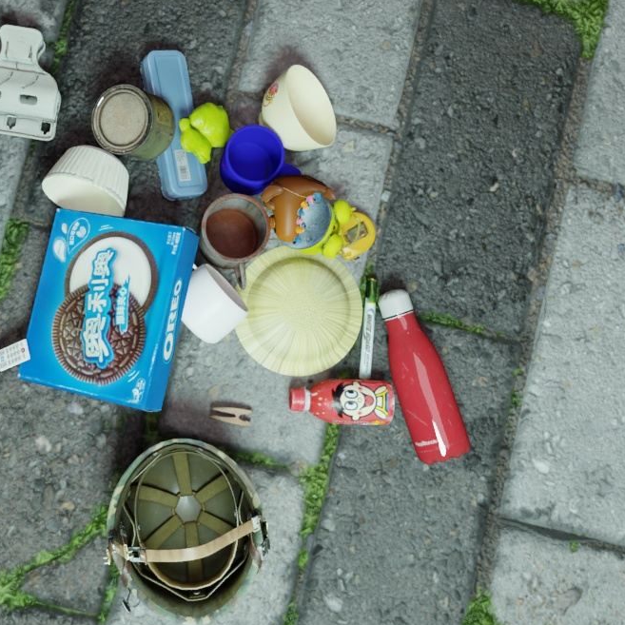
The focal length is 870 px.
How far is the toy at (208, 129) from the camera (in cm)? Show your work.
Opposite edges: (183, 149), (225, 110)
Physical span ≈ 7.8 cm
Span in the image = √((225 - 183)² + (149 - 110)²) = 57 px
Distance from the camera = focal length × physical span / span in the image = 870 × 7.8 / 57 = 119.1 cm
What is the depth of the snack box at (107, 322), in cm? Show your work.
Opposite edges: (126, 218), (85, 396)
Physical span ≈ 23.9 cm
Span in the image = √((126 - 85)² + (396 - 218)²) = 183 px
Distance from the camera = focal length × physical span / span in the image = 870 × 23.9 / 183 = 113.6 cm
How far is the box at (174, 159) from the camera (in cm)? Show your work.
Opposite edges: (159, 50), (187, 199)
Physical span ≈ 21.3 cm
Span in the image = √((187 - 159)² + (199 - 50)²) = 152 px
Distance from the camera = focal length × physical span / span in the image = 870 × 21.3 / 152 = 121.9 cm
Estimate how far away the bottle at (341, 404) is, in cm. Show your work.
Opposite edges: (289, 401), (394, 401)
Physical span ≈ 14.3 cm
Span in the image = 394 - 289 = 105 px
Distance from the camera = focal length × physical span / span in the image = 870 × 14.3 / 105 = 118.5 cm
